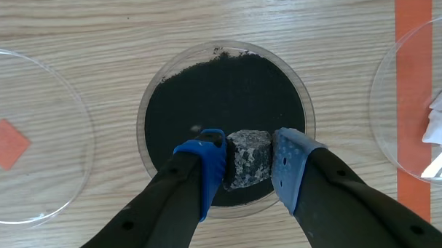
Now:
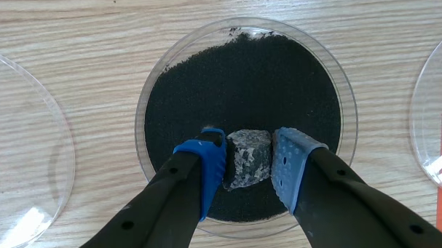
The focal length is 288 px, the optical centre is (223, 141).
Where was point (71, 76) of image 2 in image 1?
[93, 77]
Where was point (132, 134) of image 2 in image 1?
[140, 123]
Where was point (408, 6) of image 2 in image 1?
[363, 19]
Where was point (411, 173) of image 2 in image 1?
[374, 156]
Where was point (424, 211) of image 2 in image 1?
[387, 189]
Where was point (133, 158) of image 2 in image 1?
[141, 144]
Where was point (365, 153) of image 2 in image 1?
[334, 140]
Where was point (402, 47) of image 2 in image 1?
[360, 52]
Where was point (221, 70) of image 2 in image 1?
[212, 71]
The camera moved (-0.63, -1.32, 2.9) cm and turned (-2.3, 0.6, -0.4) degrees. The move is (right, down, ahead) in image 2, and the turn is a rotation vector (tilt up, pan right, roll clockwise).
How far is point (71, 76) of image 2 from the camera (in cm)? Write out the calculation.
Match in image 1: (93, 77)
Lens distortion: small
Without the rotation = (93, 77) rotated by (2.3, -0.6, 0.4) degrees = (89, 63)
Shift in x = 89 - 71 = 18 px
Pixels from centre = 89 - 223 = -134 px
Depth = (focal length · move right - pixels from centre · move ahead) / shift = (288 · (-0.63) - (-134) · 2.9) / 18 = (-181.44 - (-388.6)) / 18 = 207.16 / 18 = 11.5 cm
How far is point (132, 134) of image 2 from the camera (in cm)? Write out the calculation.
Match in image 1: (140, 123)
Lens distortion: small
Without the rotation = (140, 123) rotated by (2.3, -0.6, 0.4) degrees = (137, 111)
Shift in y = 111 - 134 = -23 px
Pixels from centre = 111 - 141 = -30 px
Depth = (focal length · move down - pixels from centre · move ahead) / shift = (288 · (-1.32) - (-30) · 2.9) / (-23) = (-380.16 - (-87)) / (-23) = -293.16 / (-23) = 12.7 cm
